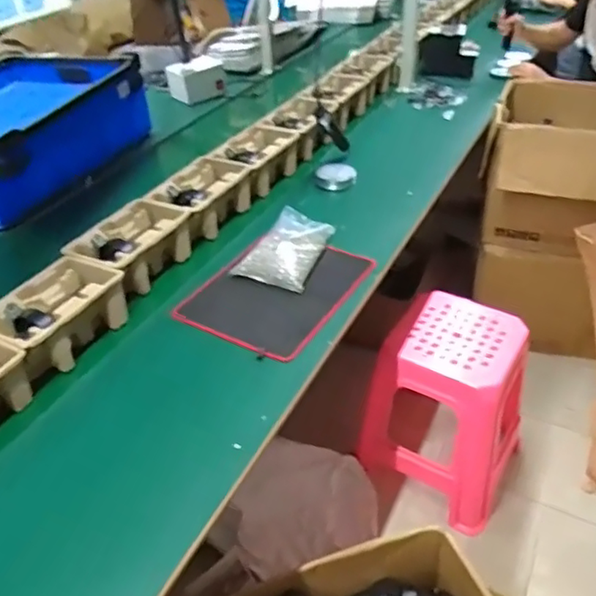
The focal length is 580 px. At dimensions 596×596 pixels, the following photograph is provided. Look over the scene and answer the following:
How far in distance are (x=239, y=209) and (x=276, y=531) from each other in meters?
0.827

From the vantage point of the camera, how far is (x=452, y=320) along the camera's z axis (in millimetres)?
1463

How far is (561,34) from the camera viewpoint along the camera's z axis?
205.2 centimetres

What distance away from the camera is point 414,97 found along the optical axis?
6.121 feet

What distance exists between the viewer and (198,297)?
3.744 ft

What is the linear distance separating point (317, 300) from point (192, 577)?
0.592m

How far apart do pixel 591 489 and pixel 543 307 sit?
0.546 meters

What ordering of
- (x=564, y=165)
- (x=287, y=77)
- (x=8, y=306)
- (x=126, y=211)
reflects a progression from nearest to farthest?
(x=8, y=306) < (x=126, y=211) < (x=564, y=165) < (x=287, y=77)

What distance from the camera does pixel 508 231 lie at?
179.1 cm

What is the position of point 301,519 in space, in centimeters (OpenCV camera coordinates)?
(0.9, 57.5, 151.7)

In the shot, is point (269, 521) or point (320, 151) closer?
point (269, 521)

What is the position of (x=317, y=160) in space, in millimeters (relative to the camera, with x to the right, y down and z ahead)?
(54, -384, 1634)

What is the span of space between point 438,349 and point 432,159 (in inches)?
20.56

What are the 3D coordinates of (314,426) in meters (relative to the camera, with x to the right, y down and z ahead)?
(0.054, 0.418, 1.899)

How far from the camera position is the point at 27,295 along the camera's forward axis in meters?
1.003

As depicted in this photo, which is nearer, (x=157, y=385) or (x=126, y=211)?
(x=157, y=385)

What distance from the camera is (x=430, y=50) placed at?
6.563 feet

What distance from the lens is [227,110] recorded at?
201.0cm

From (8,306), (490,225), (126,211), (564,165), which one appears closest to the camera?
(8,306)

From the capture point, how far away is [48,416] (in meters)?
0.936

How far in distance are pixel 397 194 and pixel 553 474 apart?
0.934 m

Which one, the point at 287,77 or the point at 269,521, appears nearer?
the point at 269,521

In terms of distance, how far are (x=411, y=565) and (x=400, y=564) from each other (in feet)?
0.077
